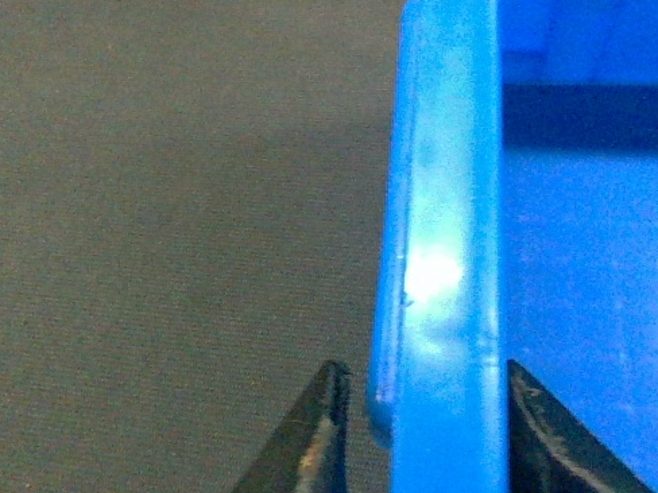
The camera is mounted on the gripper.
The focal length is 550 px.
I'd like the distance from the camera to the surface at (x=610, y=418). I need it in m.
Approx. 0.21m
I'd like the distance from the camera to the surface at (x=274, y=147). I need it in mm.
Approx. 311mm
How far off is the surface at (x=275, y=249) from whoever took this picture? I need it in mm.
Approx. 276mm
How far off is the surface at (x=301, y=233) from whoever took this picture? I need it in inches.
Approx. 11in
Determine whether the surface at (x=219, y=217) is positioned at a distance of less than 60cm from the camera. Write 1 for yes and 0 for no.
1
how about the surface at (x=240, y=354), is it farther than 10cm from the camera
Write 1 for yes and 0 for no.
1
